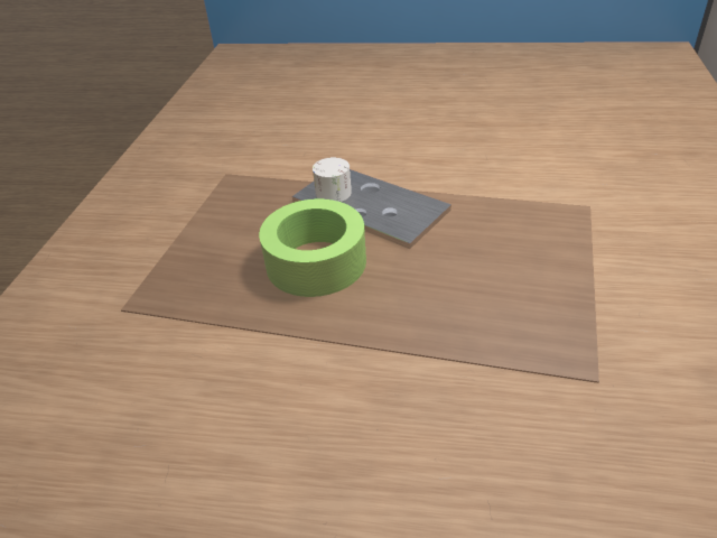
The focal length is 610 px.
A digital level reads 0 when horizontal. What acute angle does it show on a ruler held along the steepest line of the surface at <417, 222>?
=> 0°
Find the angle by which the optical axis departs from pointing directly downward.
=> 50°
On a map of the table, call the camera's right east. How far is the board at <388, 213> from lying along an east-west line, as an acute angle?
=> 37°
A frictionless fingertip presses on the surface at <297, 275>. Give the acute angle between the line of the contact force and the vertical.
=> 90°
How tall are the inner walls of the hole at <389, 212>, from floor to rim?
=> 0.007 meters
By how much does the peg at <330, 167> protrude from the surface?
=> 0.038 meters
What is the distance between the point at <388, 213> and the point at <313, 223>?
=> 0.103 meters
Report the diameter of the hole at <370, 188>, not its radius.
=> 0.025 meters
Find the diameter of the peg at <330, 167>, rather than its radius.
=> 0.046 meters
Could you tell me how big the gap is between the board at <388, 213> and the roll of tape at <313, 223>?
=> 0.021 meters
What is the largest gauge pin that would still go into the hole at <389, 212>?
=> 0.019 meters
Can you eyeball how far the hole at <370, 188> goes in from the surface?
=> 0.005 meters
